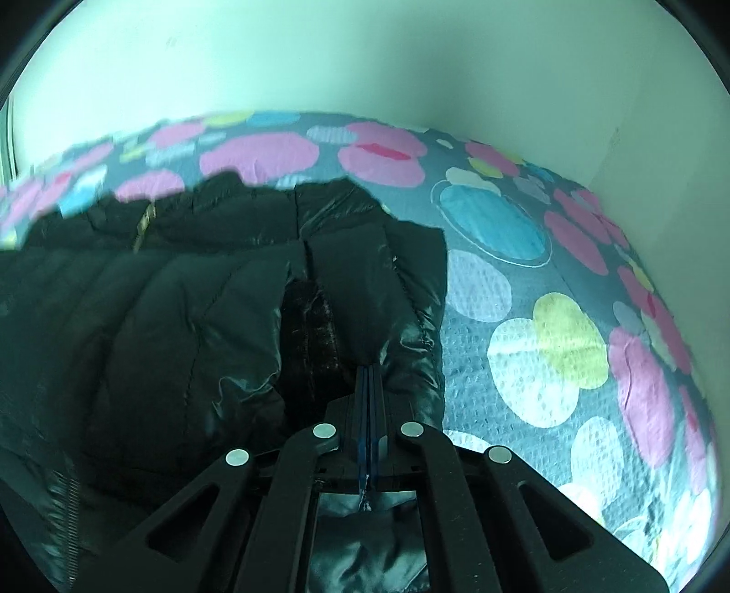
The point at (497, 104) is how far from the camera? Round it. 44 centimetres
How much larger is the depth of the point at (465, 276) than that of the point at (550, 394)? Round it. 6 centimetres
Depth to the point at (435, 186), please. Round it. 32 centimetres
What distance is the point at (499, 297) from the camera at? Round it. 22 centimetres
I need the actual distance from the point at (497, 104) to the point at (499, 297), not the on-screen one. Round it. 51 centimetres
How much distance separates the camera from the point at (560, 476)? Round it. 12 centimetres
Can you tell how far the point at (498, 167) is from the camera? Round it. 43 centimetres
